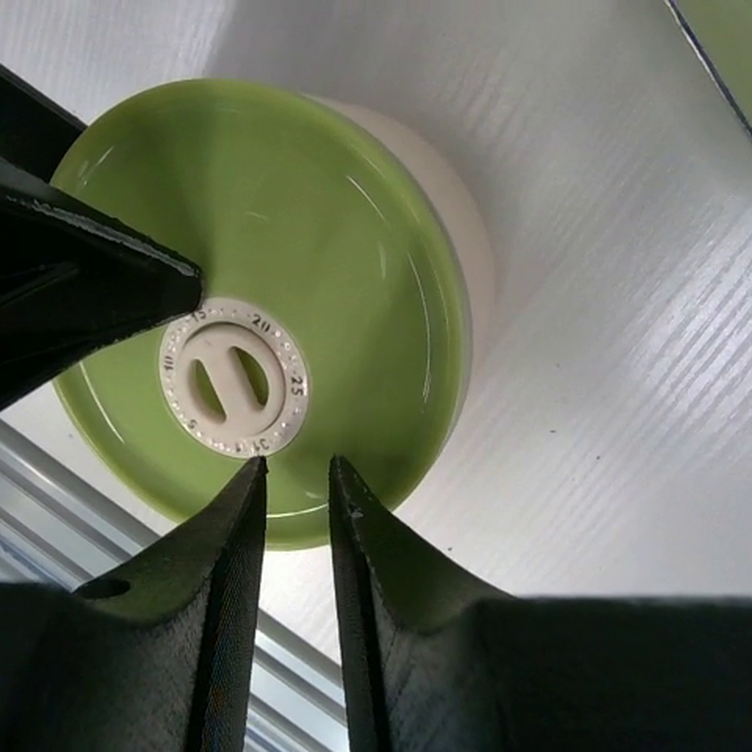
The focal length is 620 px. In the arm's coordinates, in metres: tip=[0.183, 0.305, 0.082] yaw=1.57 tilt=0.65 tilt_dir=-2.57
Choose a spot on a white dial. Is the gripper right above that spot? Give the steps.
White dial: pixel (234, 379)
Going straight down, the gripper lands at: (301, 457)
Gap right in the image ≈ -0.018 m
Gap up in the image ≈ 0.018 m
Image right, in the arm's axes = (cos(yaw), sin(yaw)) = (cos(1.57), sin(1.57)) = (0.001, 1.000)
Image up, in the arm's axes = (-sin(yaw), cos(yaw)) = (-1.000, 0.001)
Move = gap right · image right + gap up · image up = -0.018 · (0.001, 1.000) + 0.018 · (-1.000, 0.001) = (-0.018, -0.018) m
Goal = tip + move = (0.183, 0.305) + (-0.018, -0.018) = (0.165, 0.287) m
Distance to move = √((-0.018)² + (-0.018)²) = 0.025 m
Lined up (within 0.02 m)? 0.025 ≥ 0.02, so no
